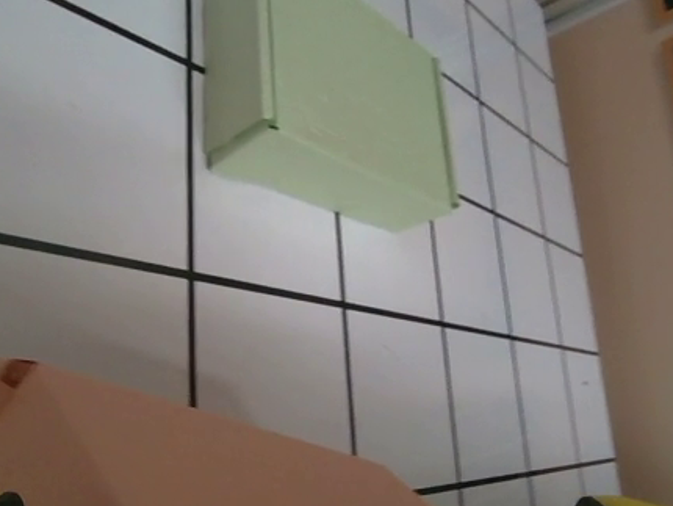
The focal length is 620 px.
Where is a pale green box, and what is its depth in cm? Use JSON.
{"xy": [326, 113], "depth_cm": 28.1}
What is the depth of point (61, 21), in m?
0.237
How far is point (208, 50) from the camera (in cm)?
28.5
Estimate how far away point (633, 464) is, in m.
0.613
